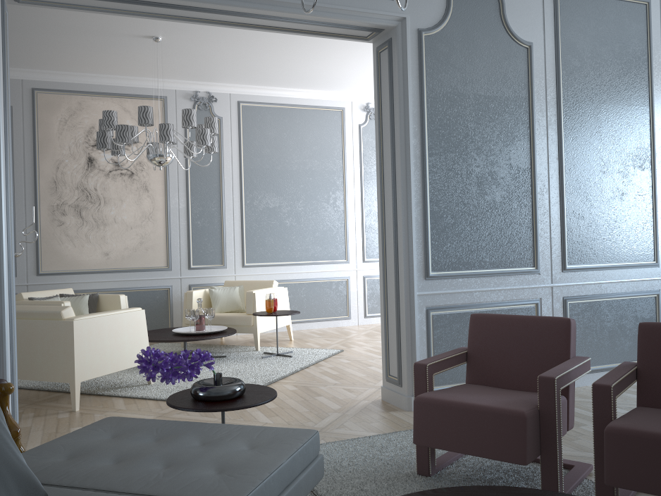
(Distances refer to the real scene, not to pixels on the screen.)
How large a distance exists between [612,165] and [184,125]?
3128 millimetres

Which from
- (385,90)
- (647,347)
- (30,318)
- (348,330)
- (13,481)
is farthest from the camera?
(348,330)

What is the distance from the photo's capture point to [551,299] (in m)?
3.94

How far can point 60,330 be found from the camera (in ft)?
12.6

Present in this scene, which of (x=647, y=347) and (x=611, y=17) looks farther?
(x=611, y=17)

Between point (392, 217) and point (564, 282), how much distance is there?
1240 millimetres

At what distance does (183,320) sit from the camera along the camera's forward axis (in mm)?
6046

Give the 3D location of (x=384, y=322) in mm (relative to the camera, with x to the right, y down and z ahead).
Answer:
(324, 447, 3759)

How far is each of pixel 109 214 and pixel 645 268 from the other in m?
4.91

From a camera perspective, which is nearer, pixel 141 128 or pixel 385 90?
pixel 385 90

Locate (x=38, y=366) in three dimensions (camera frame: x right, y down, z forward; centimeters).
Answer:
(-182, 73, 389)

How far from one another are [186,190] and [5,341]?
403 cm

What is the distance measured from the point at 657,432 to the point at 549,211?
2238 mm

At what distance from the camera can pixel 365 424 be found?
3.31m

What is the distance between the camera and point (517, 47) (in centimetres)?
385

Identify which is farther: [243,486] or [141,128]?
[141,128]

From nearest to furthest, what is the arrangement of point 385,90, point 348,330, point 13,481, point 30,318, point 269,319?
point 13,481, point 385,90, point 30,318, point 269,319, point 348,330

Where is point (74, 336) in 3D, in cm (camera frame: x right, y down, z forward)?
(-155, 54, 380)

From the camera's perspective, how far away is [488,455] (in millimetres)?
2209

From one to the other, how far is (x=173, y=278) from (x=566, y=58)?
4.39m

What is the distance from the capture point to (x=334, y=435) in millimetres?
3130

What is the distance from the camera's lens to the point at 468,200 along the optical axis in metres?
3.70

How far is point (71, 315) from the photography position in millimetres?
3914
